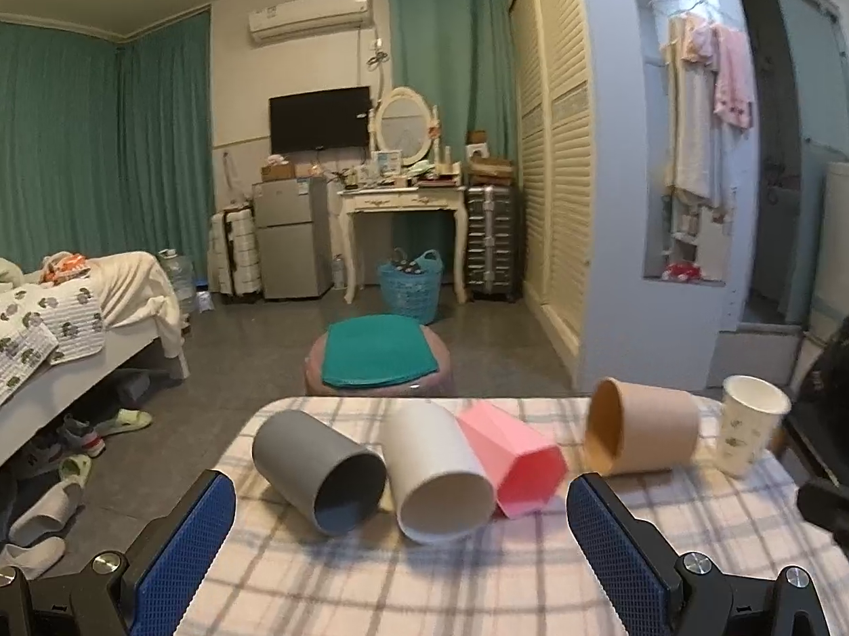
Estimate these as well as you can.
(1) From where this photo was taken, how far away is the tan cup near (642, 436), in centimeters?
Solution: The depth is 29.1 centimeters.
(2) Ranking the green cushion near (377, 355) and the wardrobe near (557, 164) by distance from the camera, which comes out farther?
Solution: The wardrobe is more distant.
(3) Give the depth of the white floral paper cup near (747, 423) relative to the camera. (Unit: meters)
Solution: It's about 0.274 meters away.
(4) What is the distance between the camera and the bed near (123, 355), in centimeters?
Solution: Estimated at 128.3 centimeters.
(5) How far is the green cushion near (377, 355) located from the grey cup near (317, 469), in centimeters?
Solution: They're about 44.1 centimeters apart.
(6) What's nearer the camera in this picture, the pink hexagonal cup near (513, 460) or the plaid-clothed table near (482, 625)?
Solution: It looks like the plaid-clothed table is nearer.
